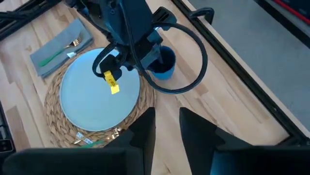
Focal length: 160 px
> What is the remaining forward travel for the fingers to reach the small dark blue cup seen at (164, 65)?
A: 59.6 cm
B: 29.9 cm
B
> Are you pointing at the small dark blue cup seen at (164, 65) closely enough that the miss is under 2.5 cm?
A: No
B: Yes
A
